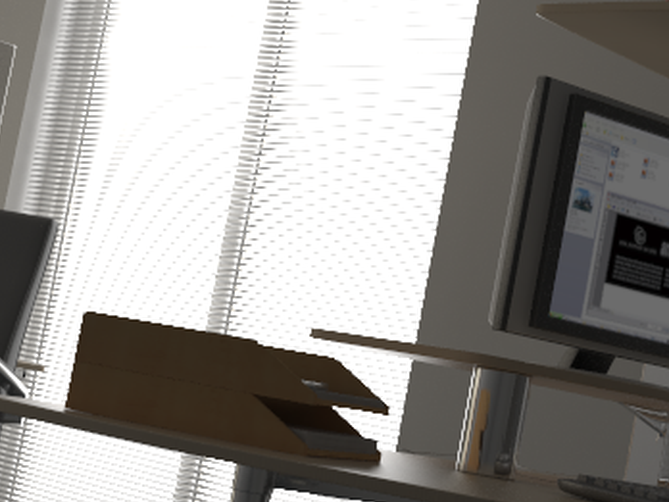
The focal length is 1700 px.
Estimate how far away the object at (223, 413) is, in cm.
202.1
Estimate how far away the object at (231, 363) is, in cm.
202.5
